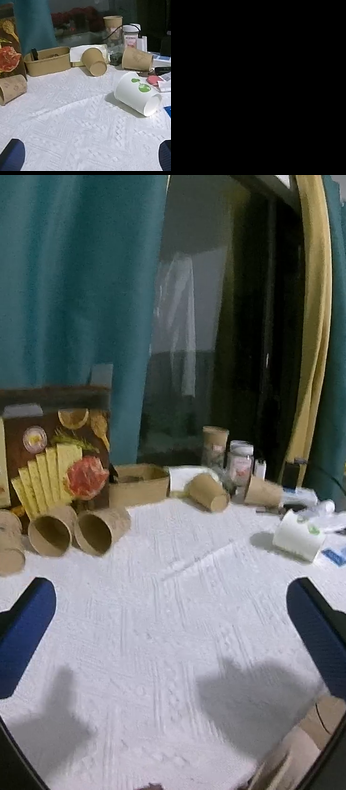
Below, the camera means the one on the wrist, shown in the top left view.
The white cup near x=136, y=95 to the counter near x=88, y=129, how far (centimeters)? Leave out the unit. 11.6
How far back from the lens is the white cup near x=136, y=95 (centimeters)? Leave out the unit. 36.9
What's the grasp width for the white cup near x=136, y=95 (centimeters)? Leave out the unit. 6.0
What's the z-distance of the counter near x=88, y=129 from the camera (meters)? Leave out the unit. 0.368
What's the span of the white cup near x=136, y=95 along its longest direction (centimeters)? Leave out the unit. 9.8
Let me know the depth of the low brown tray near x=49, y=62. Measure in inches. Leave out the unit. 24.5
